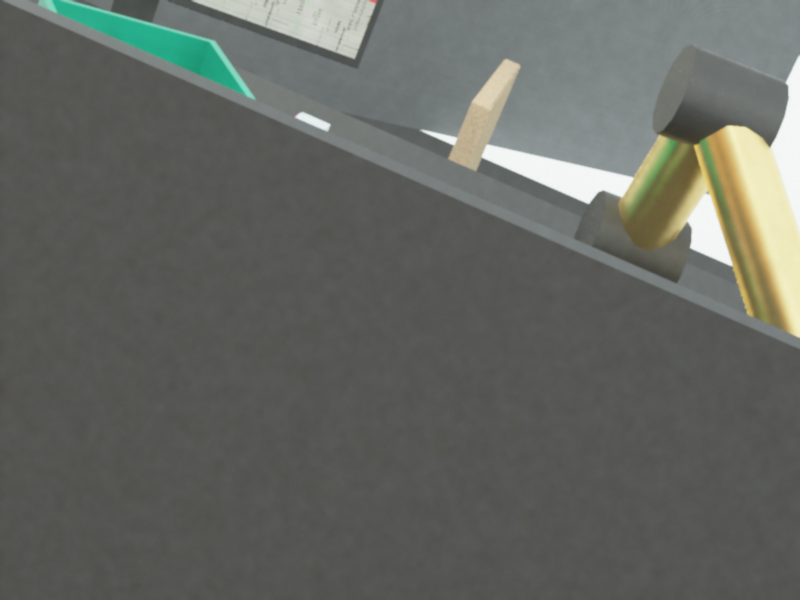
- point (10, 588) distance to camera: 0.90 meters
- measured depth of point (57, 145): 0.81 meters
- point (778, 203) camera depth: 1.36 meters
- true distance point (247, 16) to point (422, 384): 1.22 meters
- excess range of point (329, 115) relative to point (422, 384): 1.42 meters
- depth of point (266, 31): 1.95 meters
